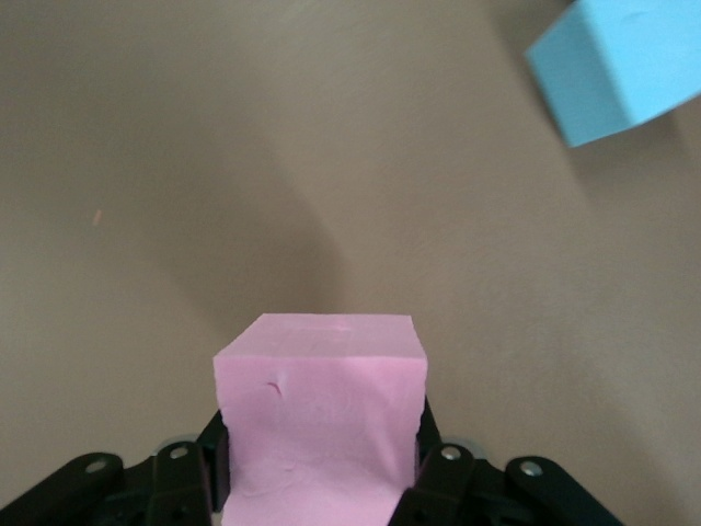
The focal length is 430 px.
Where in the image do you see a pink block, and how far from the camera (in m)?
[319, 421], 0.124 m

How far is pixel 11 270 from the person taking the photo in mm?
260

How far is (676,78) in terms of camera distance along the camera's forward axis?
18.2cm

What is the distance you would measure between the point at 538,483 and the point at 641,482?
0.745ft

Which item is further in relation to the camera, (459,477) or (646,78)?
(646,78)

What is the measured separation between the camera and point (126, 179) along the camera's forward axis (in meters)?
0.252

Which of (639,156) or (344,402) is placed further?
(639,156)

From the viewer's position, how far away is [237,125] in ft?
0.809

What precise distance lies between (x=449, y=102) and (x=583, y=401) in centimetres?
19.7

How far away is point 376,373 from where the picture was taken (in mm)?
121

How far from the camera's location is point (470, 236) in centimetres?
24.9

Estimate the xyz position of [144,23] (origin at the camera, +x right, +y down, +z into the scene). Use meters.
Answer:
(-0.121, -0.141, 0.243)

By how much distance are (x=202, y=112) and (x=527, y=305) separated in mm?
223

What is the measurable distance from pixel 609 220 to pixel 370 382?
0.200 m

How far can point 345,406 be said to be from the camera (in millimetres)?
123

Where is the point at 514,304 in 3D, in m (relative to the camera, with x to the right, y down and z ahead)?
(0.096, 0.022, 0.253)

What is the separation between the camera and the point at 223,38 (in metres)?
0.242

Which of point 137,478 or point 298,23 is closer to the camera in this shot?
point 137,478
